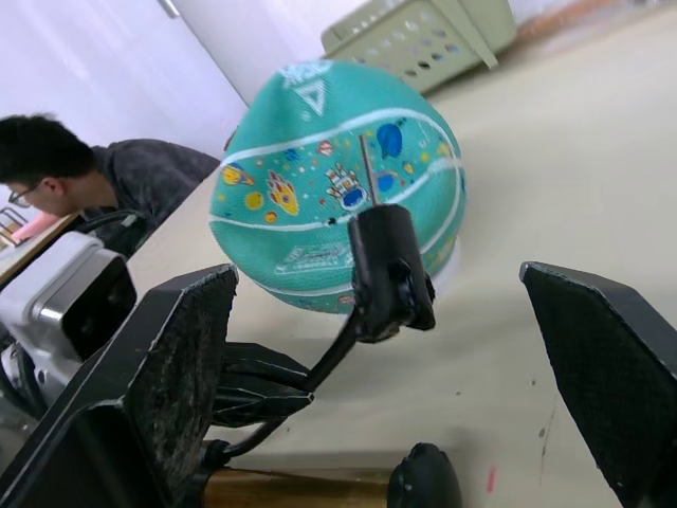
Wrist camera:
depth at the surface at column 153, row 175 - 38.8 inches
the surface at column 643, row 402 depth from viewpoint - 2.5 inches
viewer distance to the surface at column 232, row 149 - 10.9 inches
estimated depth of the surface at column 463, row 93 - 18.4 inches
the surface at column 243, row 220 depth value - 10.7 inches
